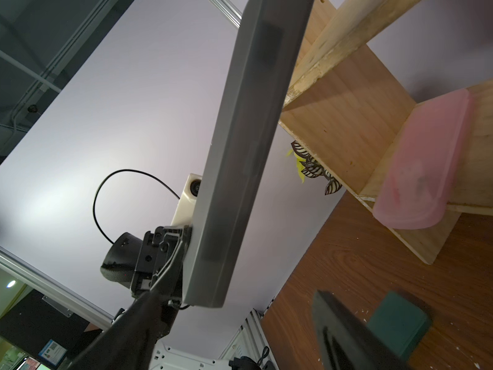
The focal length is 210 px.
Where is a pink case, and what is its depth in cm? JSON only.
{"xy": [409, 206], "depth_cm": 24.9}
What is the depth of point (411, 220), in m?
0.243
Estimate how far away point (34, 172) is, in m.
0.634
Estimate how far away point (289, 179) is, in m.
0.758
